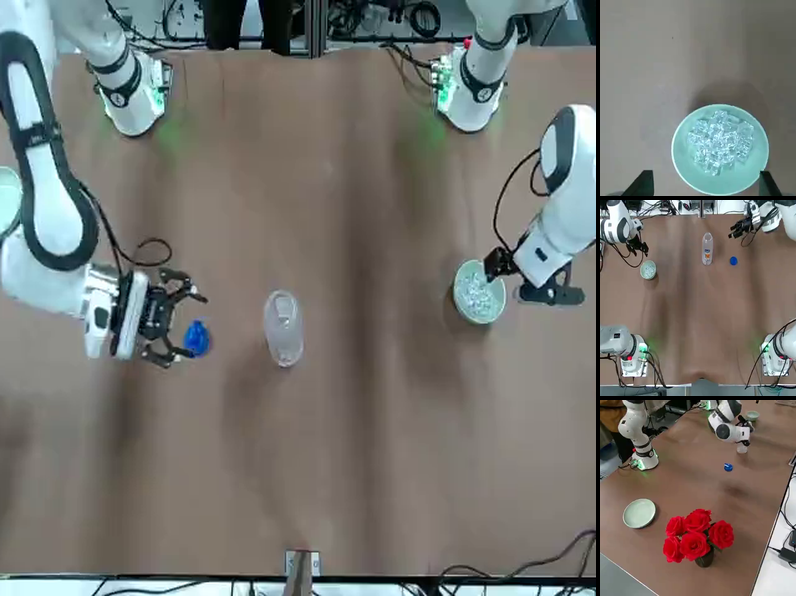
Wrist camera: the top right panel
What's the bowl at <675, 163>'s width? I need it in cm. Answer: approximately 13.5 cm
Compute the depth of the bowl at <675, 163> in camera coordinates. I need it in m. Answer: approximately 0.268 m
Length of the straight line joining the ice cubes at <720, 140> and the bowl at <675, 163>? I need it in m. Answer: approximately 0.075 m
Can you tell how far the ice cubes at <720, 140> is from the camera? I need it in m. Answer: approximately 0.292 m
